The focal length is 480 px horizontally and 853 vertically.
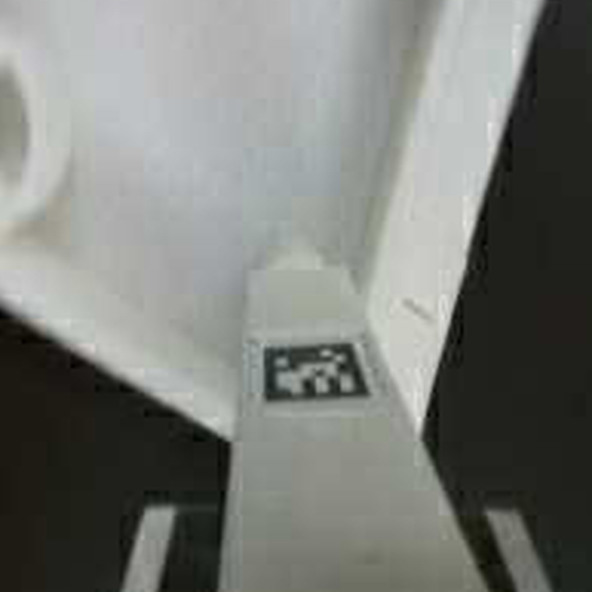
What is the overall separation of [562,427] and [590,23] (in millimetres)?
91

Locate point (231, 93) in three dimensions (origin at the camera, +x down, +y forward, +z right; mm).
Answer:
(-42, 176, -24)

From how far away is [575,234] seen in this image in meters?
0.193

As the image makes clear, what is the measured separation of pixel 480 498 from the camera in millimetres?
203

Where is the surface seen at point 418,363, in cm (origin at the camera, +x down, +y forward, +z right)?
(1.3, 16.5, 4.2)

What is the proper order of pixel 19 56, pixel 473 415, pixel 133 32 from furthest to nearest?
pixel 473 415 → pixel 133 32 → pixel 19 56

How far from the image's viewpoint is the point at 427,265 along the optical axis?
6.37 inches

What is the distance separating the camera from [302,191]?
0.597 feet

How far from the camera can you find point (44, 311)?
0.154 m

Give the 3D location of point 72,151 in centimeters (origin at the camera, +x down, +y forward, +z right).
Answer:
(-2.9, 17.5, -8.0)

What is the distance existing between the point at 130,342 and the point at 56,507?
0.065 meters

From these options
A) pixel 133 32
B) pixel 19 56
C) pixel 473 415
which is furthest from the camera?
pixel 473 415

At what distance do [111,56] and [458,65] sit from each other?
11.9 cm

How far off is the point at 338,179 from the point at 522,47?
2.58 inches

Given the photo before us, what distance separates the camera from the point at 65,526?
193 mm

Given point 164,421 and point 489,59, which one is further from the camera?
point 164,421

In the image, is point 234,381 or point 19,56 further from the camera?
point 234,381

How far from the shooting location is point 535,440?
20.2 centimetres

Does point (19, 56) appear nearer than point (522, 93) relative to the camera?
Yes

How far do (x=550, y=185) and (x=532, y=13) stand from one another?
5.1 centimetres

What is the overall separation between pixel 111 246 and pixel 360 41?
10.1 cm

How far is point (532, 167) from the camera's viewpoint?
0.188 m

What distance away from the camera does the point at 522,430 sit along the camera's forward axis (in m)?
0.201
